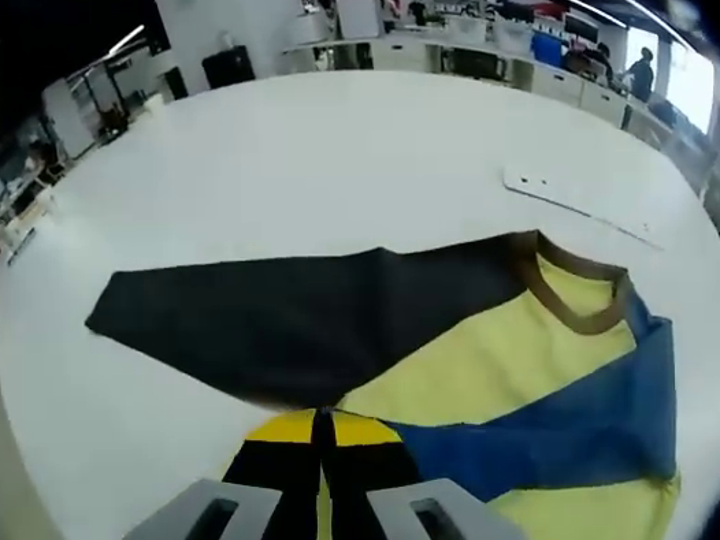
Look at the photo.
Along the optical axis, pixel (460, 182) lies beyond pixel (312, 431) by 234 millimeters.
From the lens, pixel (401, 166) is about 349 millimeters away.
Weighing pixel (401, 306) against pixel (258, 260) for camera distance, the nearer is pixel (401, 306).
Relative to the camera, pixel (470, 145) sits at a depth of 383 millimeters.
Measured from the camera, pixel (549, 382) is 162 millimeters away.
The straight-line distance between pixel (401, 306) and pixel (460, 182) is 192 millimeters.
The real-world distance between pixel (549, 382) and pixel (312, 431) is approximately 170 millimeters.
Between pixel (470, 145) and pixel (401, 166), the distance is 129 millimeters.
